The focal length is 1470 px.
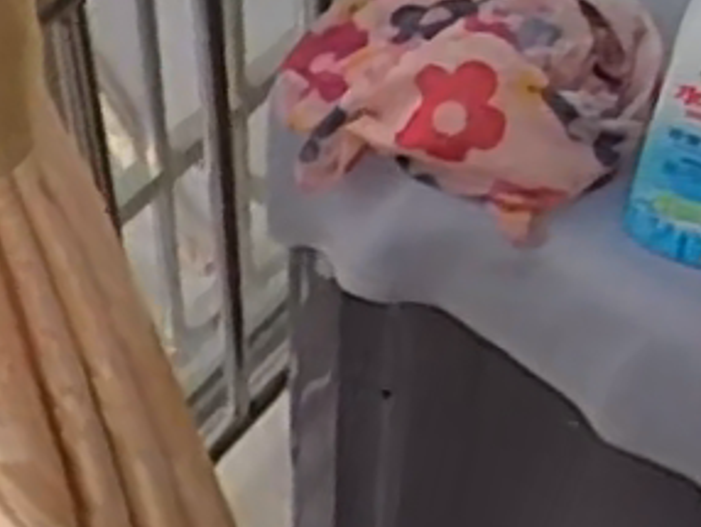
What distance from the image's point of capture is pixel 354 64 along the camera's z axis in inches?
29.97

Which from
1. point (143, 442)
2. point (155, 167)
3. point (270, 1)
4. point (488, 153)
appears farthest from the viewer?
point (270, 1)

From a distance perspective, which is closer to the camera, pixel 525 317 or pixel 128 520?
pixel 128 520

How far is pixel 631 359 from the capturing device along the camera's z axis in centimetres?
73.2

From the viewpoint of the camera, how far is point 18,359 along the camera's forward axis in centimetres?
51.1

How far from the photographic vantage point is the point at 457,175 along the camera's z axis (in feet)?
2.421

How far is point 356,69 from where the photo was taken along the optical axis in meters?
0.755

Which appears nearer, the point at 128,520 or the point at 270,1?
the point at 128,520

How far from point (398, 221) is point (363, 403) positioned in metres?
0.752

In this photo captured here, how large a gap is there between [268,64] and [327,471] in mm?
428

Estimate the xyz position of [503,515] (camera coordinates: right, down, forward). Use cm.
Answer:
(16.2, 26.6, 155.9)

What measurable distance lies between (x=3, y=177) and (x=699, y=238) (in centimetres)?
37.9

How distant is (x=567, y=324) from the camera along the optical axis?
74.6 centimetres

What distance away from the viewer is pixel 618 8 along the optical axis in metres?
0.752

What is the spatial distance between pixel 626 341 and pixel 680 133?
0.117 m

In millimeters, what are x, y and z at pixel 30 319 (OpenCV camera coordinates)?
(-110, 19, 506)

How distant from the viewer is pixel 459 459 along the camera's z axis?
1540 mm

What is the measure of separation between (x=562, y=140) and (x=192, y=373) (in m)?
0.856

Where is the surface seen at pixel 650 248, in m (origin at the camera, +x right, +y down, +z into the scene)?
(0.150, -0.007, 0.731)

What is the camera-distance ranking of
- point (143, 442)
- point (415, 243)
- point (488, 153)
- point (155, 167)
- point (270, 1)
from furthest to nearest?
point (270, 1) → point (155, 167) → point (415, 243) → point (488, 153) → point (143, 442)

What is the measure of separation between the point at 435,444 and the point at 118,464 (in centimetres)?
96.2

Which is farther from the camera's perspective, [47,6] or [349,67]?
[47,6]

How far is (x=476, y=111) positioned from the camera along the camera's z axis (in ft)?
2.313
